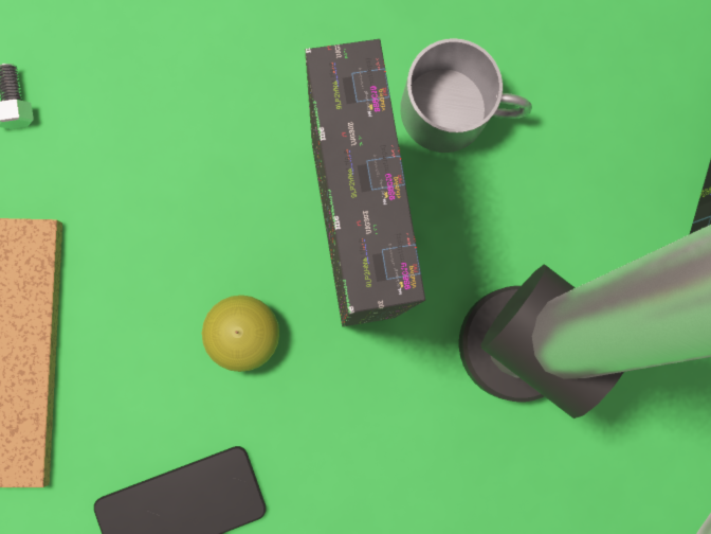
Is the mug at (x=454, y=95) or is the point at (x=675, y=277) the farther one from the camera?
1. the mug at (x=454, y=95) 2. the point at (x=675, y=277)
1
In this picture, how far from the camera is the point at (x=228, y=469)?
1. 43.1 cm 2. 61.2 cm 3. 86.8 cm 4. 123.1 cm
3
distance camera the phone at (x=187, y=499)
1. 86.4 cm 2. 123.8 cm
1
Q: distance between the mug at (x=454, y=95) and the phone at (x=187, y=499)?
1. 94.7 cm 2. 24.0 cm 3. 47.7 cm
3
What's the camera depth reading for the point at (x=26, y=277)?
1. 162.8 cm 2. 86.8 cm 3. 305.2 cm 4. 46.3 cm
2
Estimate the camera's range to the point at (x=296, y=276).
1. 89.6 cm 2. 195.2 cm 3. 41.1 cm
1
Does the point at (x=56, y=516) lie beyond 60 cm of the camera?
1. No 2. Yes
2
